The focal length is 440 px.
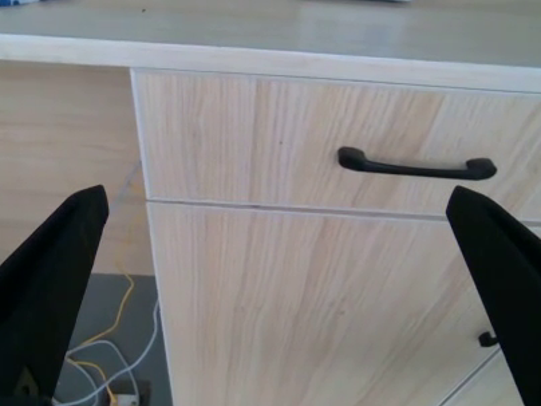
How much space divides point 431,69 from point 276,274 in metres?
0.242

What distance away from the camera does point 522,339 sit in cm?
9.5

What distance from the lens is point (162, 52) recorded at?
27.8 cm

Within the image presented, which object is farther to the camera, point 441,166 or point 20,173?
point 20,173

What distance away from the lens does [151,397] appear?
106.3 centimetres

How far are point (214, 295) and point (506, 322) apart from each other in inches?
15.66

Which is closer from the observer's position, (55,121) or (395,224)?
(395,224)

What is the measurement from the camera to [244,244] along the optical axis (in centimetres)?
41.1

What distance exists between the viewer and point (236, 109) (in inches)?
11.91

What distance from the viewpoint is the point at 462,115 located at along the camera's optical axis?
1.035 ft

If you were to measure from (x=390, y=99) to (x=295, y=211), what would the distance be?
0.400ft

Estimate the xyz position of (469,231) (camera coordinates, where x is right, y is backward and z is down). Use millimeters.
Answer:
(53, -120, 8)

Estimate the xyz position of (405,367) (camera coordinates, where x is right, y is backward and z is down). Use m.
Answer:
(0.191, -0.631, 0.235)

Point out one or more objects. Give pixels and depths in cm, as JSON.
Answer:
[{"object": "black drawer handle", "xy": [415, 170], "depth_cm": 33.1}]

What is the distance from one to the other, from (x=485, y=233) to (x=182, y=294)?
0.398 meters

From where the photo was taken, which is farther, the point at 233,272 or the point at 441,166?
the point at 233,272

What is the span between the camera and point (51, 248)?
3.71 inches

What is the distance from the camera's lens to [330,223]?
1.287ft
